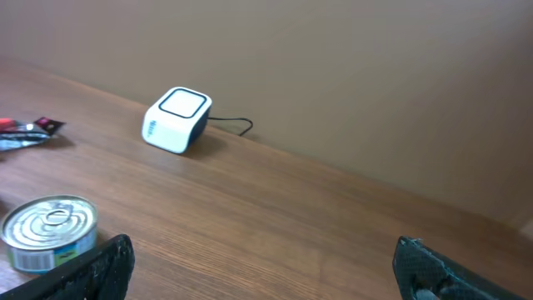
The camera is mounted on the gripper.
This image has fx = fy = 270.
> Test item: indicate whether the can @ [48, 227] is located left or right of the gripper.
Left
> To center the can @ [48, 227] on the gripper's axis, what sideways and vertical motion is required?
Left: 20.5 centimetres, down: 10.2 centimetres
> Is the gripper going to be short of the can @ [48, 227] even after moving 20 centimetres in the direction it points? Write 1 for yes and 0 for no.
0
